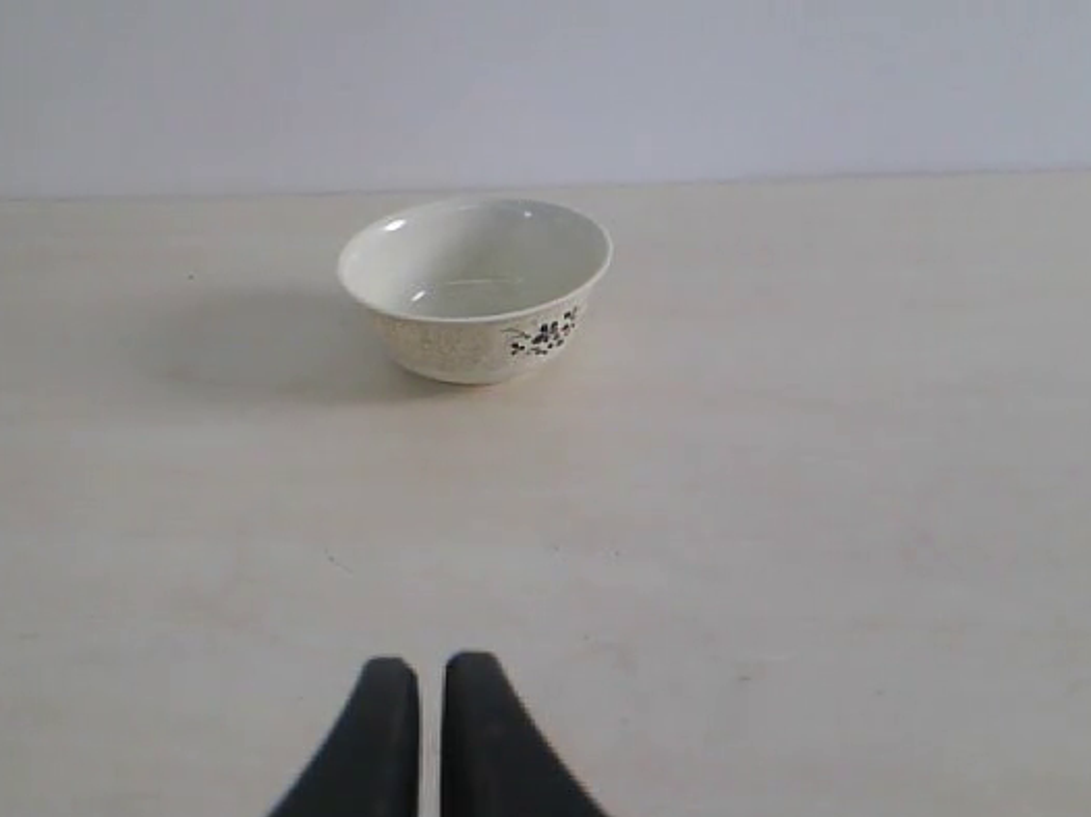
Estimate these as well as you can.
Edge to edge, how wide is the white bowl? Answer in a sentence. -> I'd put it at 11 cm.
